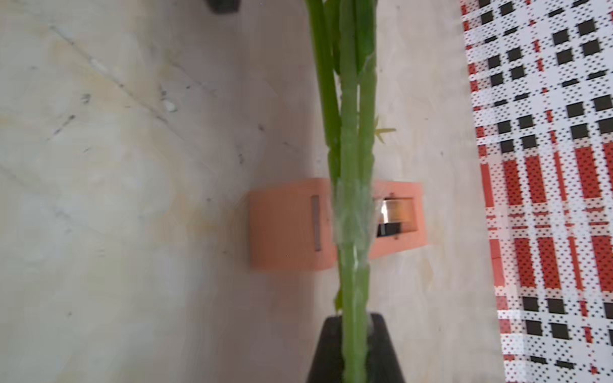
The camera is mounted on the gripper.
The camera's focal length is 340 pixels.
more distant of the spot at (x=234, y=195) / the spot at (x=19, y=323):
The spot at (x=234, y=195).
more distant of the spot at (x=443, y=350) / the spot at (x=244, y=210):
The spot at (x=443, y=350).
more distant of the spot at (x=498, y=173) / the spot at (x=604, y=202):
The spot at (x=498, y=173).
